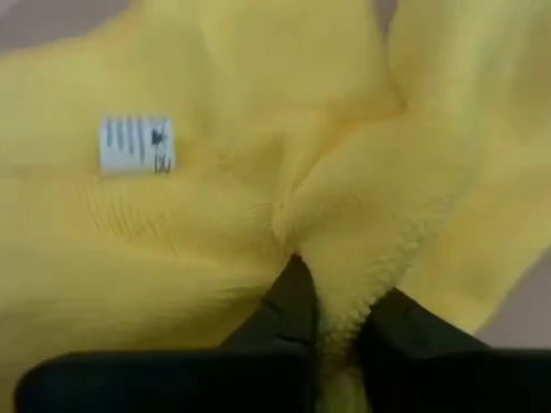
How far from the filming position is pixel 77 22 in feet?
0.480

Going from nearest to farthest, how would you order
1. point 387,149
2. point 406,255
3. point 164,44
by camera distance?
1. point 406,255
2. point 387,149
3. point 164,44

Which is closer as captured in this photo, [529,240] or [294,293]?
[294,293]

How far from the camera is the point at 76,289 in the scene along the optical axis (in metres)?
0.112

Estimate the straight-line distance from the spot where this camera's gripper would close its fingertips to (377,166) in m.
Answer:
0.035

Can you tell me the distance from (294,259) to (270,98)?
2.55 inches

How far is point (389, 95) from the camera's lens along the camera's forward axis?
14.0cm

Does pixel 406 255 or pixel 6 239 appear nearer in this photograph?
pixel 406 255

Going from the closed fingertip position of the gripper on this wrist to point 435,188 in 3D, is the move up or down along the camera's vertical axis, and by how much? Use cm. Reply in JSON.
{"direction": "up", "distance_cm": 2.4}

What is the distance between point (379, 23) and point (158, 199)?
0.370ft

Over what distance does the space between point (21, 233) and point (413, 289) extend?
12.2 centimetres

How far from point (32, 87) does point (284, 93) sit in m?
0.087

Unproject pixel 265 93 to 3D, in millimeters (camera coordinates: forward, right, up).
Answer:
(139, -3, 42)

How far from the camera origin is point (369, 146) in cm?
11.7

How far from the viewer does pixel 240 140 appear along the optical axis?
13.0 cm

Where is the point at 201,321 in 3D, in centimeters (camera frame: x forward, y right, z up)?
(11.1, -2.2, -3.4)

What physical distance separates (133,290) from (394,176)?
8.4cm

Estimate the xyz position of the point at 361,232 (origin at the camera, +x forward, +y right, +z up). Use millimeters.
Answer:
(99, 23, -7)

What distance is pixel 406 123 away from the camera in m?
0.124

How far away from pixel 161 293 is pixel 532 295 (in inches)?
4.76

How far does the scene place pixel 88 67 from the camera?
13.4cm

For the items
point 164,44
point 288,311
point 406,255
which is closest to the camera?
point 288,311

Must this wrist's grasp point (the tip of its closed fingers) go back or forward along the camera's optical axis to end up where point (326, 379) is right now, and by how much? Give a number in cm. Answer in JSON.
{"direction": "back", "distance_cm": 2.7}

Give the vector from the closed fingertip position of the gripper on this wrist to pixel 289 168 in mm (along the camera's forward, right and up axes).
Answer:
(14, -11, 32)

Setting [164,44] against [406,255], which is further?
[164,44]

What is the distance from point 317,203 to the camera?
0.111 metres

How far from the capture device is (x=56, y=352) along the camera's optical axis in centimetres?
11.0
